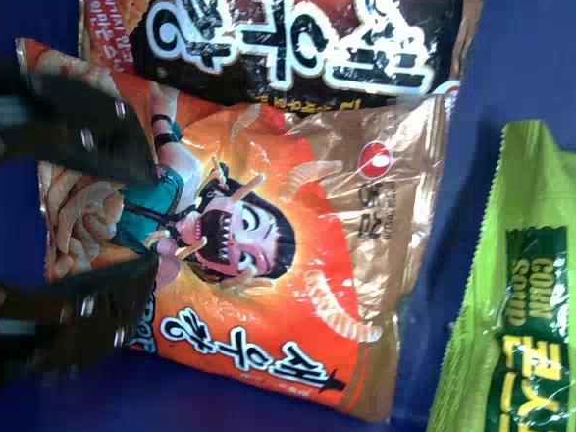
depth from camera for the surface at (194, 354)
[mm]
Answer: 207 mm
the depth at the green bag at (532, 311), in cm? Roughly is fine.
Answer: 16 cm
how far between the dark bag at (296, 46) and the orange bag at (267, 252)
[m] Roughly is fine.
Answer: 0.09 m
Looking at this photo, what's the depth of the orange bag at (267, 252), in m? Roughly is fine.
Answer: 0.18 m
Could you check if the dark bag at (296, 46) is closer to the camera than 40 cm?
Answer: yep
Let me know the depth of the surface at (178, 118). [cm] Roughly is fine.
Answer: 18 cm
